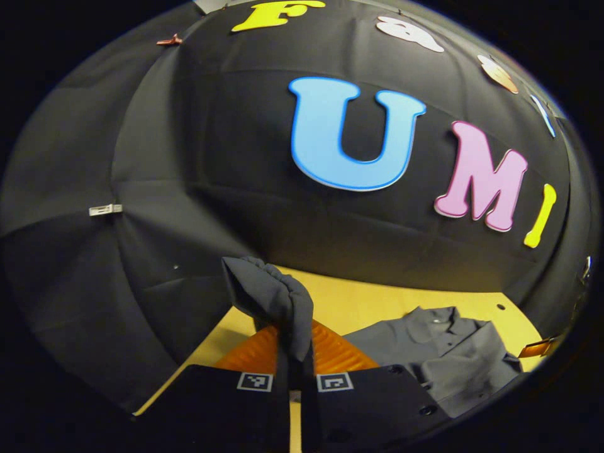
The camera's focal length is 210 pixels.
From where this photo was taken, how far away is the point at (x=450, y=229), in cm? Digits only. 47.4
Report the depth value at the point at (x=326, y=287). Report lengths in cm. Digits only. 57.6
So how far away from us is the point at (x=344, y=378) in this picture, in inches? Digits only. 2.3
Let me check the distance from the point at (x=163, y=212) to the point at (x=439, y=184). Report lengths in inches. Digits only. 29.8
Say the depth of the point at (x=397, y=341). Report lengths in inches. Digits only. 14.1
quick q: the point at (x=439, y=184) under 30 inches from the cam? yes
